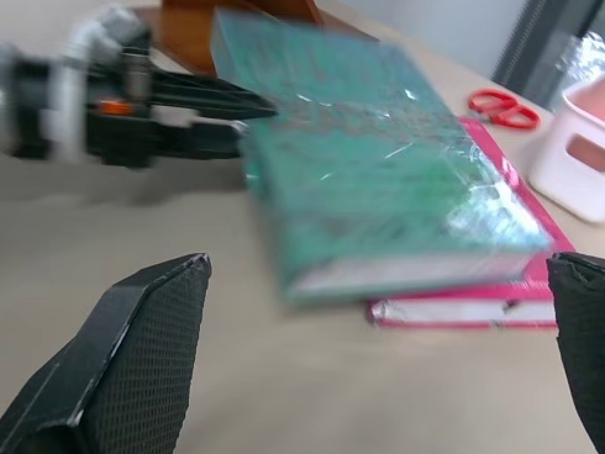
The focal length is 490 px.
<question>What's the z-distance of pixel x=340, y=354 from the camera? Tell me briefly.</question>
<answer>Estimated at 0.264 m.</answer>
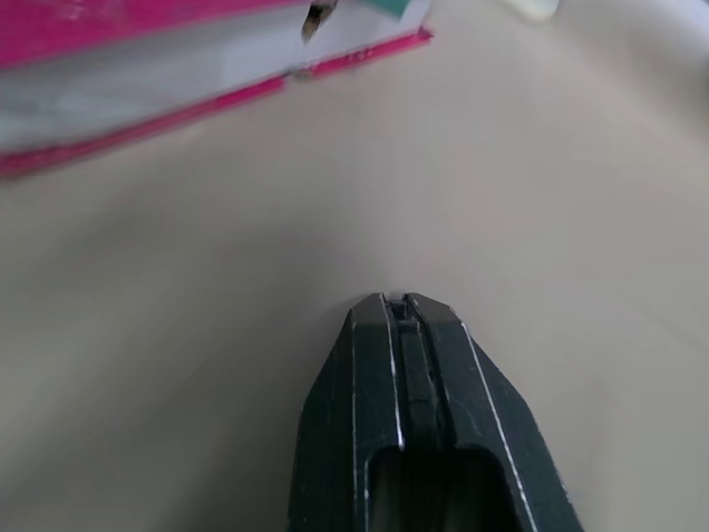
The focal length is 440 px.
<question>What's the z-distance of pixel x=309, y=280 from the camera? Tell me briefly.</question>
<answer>Estimated at 0.096 m.</answer>
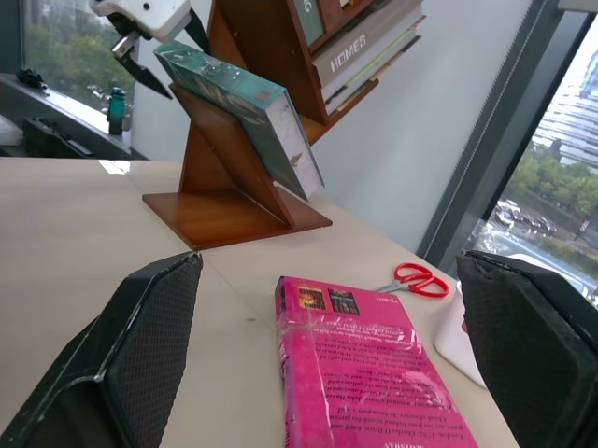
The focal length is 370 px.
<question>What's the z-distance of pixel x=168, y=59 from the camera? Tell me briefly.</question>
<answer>Estimated at 0.451 m.</answer>
